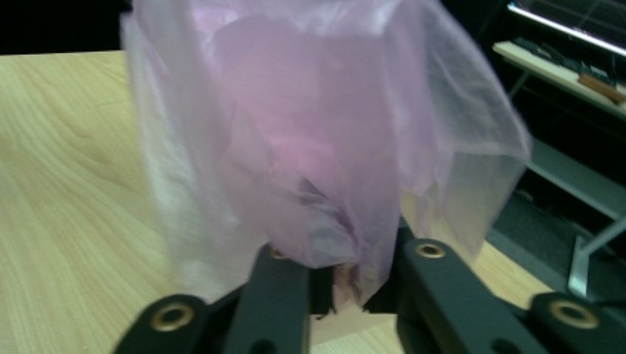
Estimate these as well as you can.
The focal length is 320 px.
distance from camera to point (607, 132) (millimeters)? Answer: I'd estimate 1523 mm.
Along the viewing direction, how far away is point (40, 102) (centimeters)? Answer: 40.5 cm.
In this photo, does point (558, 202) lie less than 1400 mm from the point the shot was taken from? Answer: no
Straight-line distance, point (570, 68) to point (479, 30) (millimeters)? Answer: My estimate is 396 mm.
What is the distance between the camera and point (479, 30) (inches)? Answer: 56.1 in or so.
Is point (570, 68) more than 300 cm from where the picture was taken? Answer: no
